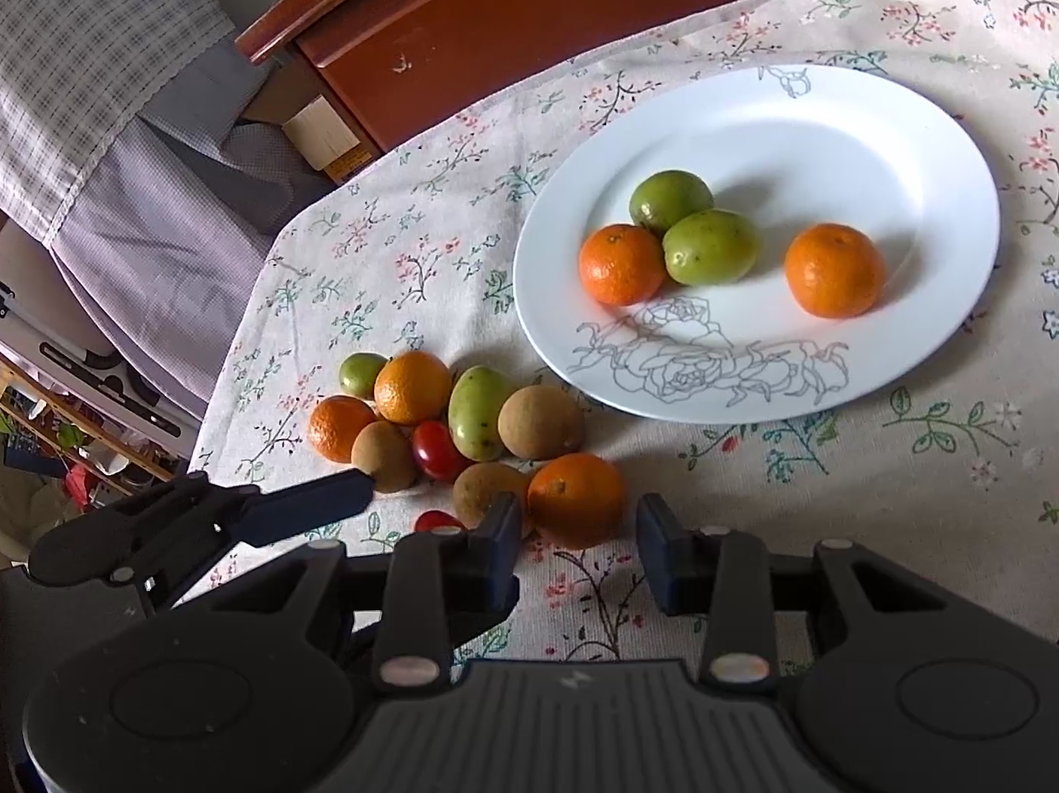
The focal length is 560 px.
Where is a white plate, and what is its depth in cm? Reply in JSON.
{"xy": [792, 148], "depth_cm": 22.4}
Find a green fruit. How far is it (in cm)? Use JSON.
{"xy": [713, 247], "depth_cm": 18.3}
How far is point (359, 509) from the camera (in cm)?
19.5
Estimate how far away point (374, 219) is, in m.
0.375
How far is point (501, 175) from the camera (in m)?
0.322
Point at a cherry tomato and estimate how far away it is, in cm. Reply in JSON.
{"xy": [436, 454], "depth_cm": 20.7}
